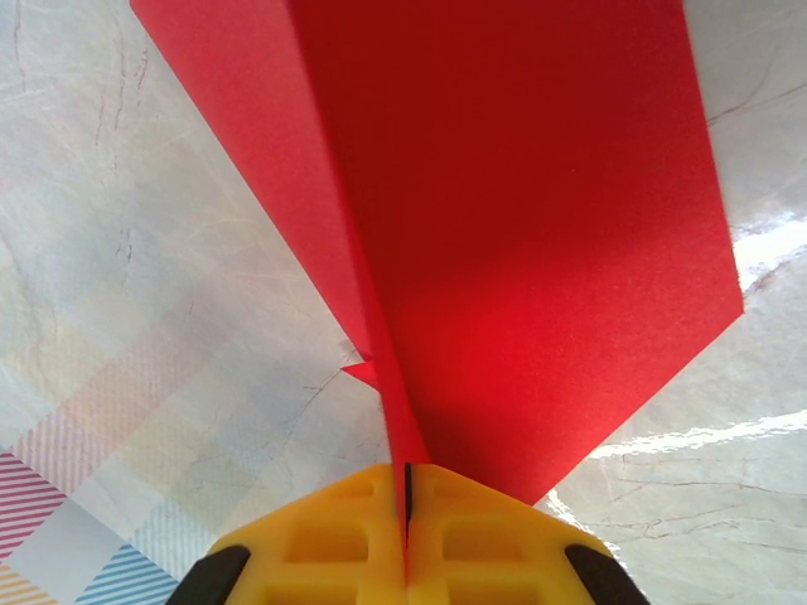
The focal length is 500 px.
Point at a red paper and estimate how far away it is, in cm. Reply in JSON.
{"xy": [508, 154], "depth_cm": 8.7}
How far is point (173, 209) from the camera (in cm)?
14.4
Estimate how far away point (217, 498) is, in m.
0.302
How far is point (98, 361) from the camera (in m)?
0.245
